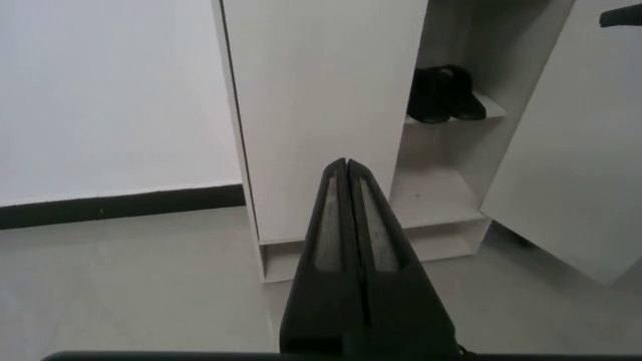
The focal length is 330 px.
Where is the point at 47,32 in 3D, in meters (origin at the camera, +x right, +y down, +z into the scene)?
(-0.481, -0.271, 0.576)

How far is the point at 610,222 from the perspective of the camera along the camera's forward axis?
514 millimetres

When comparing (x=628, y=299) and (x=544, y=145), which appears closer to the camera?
(x=544, y=145)

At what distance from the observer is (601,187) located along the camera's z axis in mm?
505

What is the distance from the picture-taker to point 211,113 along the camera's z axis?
72.1 cm

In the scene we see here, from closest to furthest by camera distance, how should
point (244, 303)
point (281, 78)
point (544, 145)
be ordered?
point (281, 78) < point (544, 145) < point (244, 303)

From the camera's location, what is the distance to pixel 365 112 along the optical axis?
464 millimetres

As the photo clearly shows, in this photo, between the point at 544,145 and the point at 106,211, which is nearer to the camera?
the point at 544,145

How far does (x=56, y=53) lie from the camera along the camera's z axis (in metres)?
0.599

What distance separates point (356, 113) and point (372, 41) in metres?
0.098

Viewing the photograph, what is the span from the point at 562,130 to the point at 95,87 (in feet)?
2.793

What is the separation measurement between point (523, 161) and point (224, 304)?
0.650m

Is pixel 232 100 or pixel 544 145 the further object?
pixel 544 145

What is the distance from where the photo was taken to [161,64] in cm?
64.0

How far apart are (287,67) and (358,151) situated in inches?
6.75

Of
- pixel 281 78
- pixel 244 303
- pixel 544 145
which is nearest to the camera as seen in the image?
pixel 281 78

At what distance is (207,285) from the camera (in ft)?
2.356

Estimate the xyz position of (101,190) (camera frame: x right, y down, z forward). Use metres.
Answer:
(-0.528, 0.012, 0.790)

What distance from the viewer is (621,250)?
517 mm

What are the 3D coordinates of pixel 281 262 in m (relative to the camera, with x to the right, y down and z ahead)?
(-0.084, 0.173, 0.732)

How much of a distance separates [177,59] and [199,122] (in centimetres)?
14.0

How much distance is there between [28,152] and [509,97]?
0.996 metres

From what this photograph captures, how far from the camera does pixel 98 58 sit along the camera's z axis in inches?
24.21
